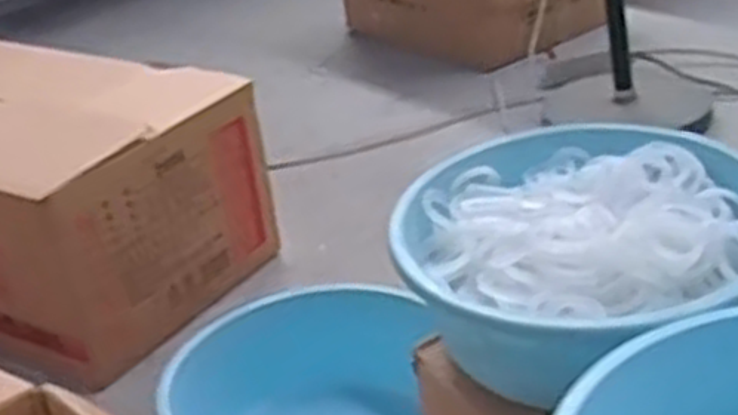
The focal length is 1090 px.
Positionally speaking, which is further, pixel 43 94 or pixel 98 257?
pixel 43 94

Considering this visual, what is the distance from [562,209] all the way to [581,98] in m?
1.090

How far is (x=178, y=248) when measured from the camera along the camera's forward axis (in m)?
1.555

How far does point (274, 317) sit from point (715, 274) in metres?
0.572

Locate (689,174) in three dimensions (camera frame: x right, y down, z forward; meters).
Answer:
(0.315, -0.033, 1.060)

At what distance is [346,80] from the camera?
2.409 metres

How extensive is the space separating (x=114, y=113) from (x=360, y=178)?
59.9cm

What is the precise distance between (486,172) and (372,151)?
3.064 feet

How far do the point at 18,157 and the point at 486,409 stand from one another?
80.4 cm

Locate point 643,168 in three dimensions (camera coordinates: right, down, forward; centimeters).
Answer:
(26.9, -3.8, 106.0)

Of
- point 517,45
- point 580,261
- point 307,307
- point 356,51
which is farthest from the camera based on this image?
point 356,51

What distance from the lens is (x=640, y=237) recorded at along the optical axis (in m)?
0.958

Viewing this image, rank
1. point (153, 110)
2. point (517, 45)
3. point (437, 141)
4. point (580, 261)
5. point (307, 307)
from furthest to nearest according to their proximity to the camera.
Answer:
point (517, 45)
point (437, 141)
point (153, 110)
point (307, 307)
point (580, 261)

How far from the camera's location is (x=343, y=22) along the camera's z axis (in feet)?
8.906

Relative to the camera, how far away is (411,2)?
96.55 inches

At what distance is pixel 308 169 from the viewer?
2011 mm

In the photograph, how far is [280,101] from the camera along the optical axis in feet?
7.718

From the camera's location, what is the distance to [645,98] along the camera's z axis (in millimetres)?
2021

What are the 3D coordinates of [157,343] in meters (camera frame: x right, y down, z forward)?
(-0.298, 0.191, 1.573)

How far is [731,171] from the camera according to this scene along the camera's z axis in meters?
1.057

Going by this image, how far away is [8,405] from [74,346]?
445 mm

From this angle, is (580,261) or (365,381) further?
(365,381)

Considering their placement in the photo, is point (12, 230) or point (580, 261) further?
point (12, 230)
